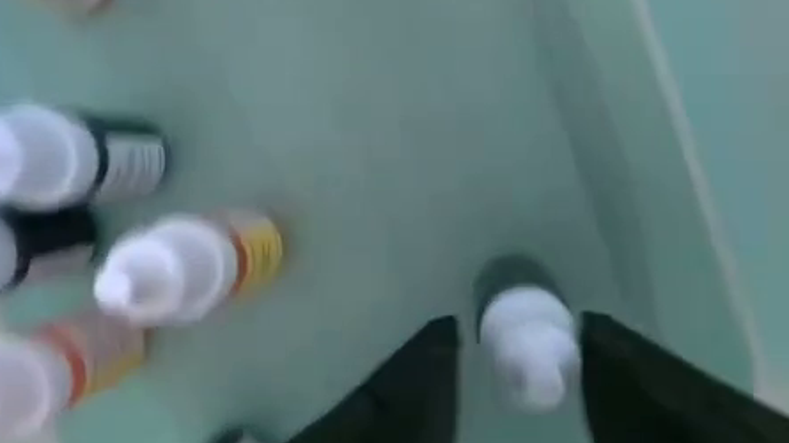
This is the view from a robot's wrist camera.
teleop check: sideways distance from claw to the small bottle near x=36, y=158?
Should be 0.085 m left.
